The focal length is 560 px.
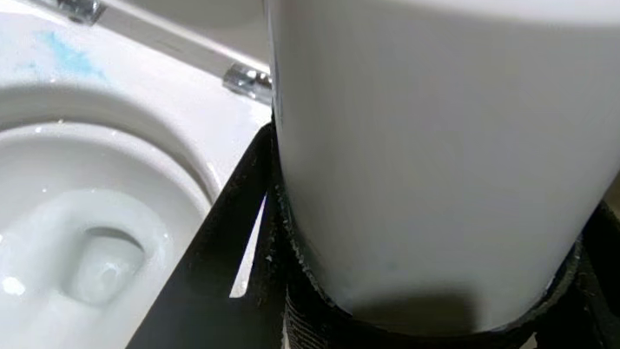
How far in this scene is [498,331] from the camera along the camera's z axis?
0.275 ft

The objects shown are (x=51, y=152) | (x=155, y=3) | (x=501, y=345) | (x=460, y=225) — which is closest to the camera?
(x=460, y=225)

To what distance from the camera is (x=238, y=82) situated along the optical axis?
0.466 m

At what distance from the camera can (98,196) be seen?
1.916 feet

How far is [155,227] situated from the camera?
582 millimetres

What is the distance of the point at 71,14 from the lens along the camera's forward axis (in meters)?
0.471

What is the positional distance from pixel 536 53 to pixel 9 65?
48.8cm

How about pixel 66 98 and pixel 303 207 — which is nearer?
pixel 303 207

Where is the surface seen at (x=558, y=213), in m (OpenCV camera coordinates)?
(0.030, 0.005, 0.066)

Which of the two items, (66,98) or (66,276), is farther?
(66,276)

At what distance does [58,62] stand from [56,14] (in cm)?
4.4

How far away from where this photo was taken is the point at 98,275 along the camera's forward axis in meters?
0.614

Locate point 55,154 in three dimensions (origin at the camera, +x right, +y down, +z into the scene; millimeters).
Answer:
(-233, -19, 534)

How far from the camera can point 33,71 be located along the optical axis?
458 mm

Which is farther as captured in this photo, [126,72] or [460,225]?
[126,72]

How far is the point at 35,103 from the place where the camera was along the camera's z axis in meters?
0.481

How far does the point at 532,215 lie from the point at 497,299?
19 mm

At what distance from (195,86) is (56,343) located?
0.941 feet

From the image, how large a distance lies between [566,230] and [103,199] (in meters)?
0.569

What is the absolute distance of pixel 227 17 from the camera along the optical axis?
410 mm

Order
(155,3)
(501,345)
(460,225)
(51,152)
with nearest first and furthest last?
(460,225), (501,345), (155,3), (51,152)

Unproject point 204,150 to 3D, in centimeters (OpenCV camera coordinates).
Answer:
(-8.3, -1.9, 45.6)

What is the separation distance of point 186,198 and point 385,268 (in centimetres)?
46.1
